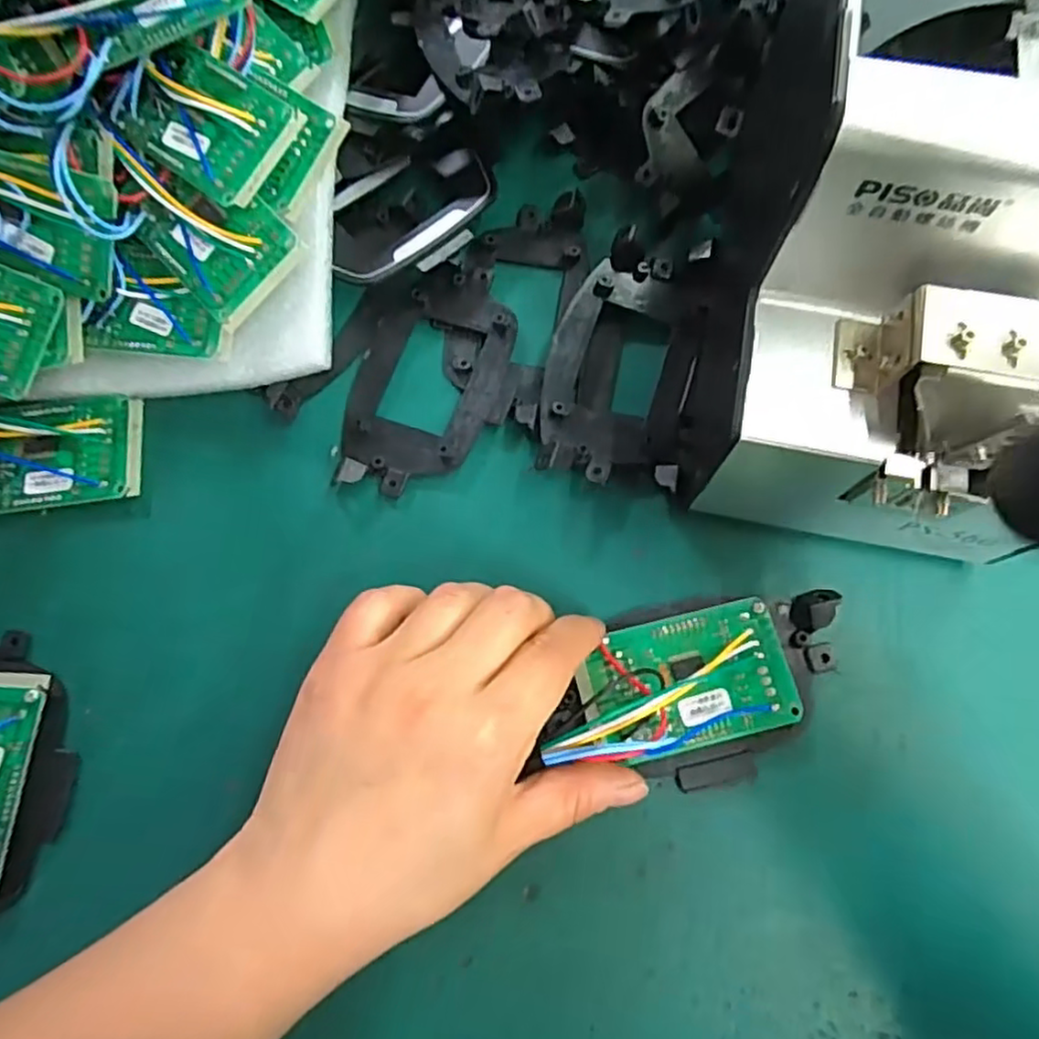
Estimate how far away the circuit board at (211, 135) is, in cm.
28.3
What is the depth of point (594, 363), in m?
0.293
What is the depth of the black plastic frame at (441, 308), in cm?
30.6
